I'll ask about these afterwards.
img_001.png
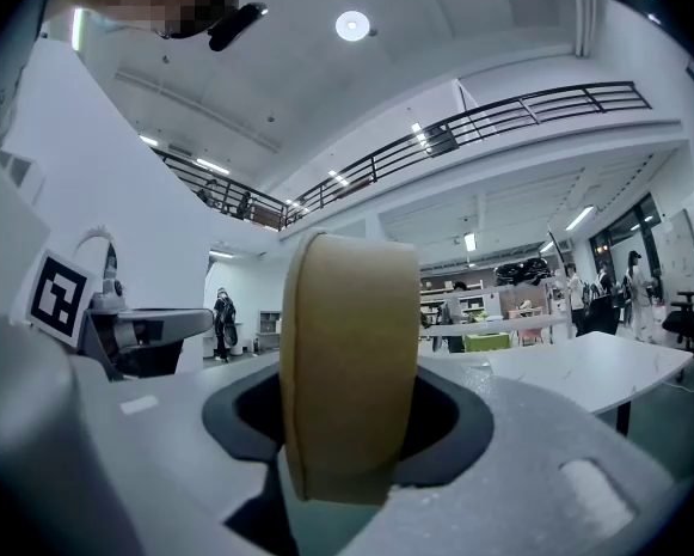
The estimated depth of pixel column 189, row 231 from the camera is 131 cm.
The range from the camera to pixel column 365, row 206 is 245 cm.
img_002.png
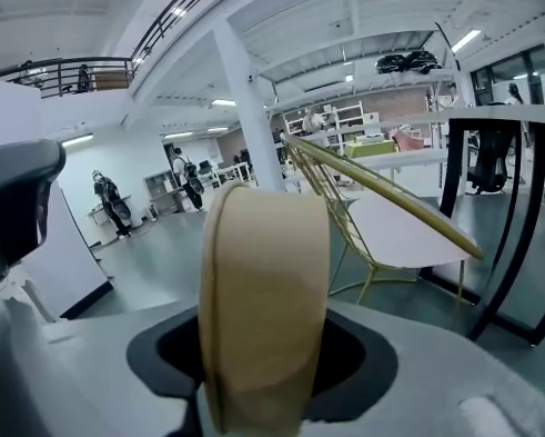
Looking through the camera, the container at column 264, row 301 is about 8 cm away.
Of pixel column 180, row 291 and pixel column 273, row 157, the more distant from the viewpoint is pixel column 273, row 157.
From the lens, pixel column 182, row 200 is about 431 cm away.
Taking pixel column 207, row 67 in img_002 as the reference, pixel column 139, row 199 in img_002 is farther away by 123 cm.
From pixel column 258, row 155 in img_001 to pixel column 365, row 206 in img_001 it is 465 cm.
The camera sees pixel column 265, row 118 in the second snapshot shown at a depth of 166 cm.
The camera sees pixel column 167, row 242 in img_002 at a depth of 184 cm.
